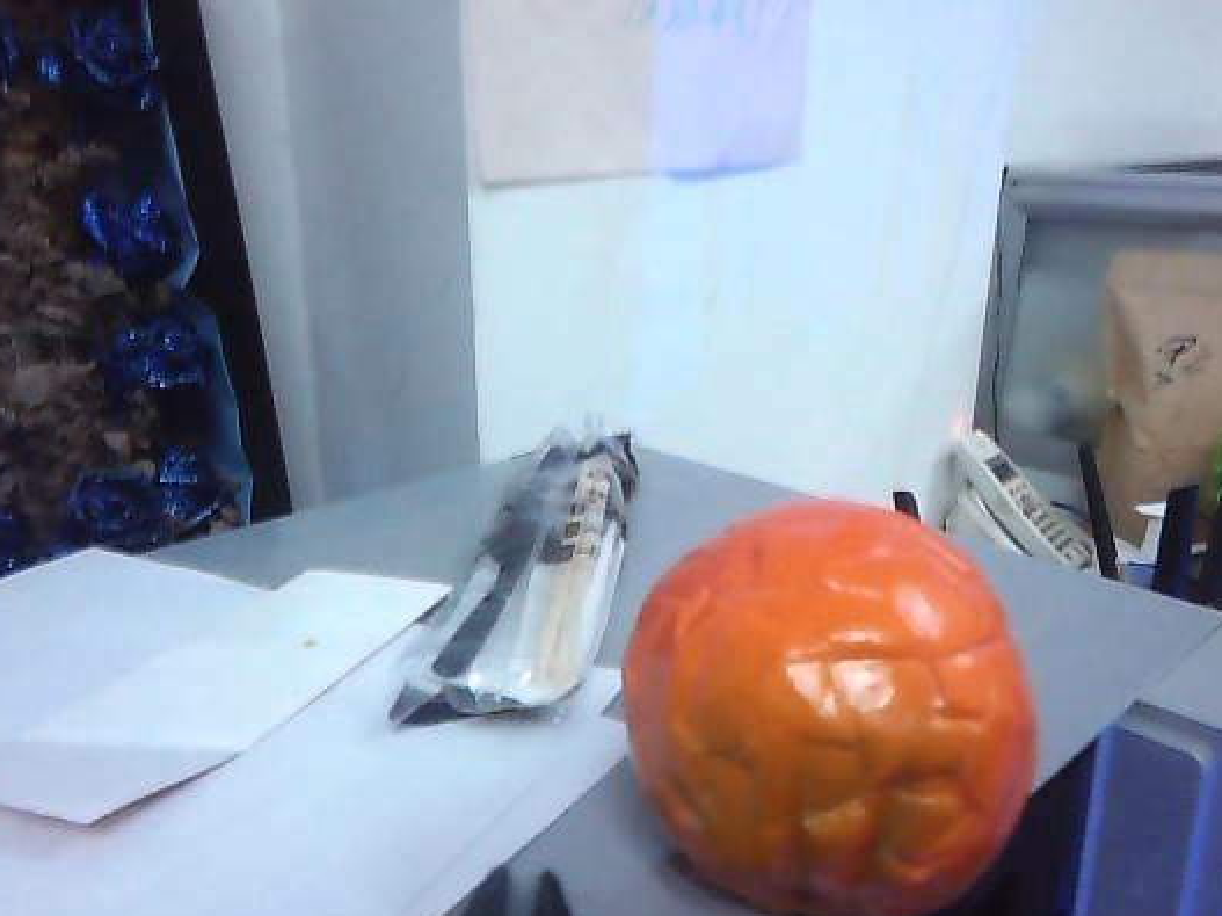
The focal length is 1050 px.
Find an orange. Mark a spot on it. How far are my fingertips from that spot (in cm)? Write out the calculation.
Where the fingertips would meet: pixel (522, 888), depth ≈ 9.5 cm
Orange: pixel (831, 708), depth ≈ 16.7 cm
Ahead = object depth - fingertip depth = 16.7 - 9.5 = 7.2 cm
Right of the fingertips ≈ 4.2 cm
Down from the fingertips ≈ 0.1 cm
Distance = sqrt(ahead^2 + right^2 + down^2) = sqrt(7.2^2 + 4.2^2 + 0.1^2) = 8.3 cm
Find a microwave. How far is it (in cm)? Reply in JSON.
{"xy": [1153, 859], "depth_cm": 27.7}
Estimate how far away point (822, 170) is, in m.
0.78
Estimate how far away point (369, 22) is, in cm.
60.0
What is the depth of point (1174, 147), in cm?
151.1
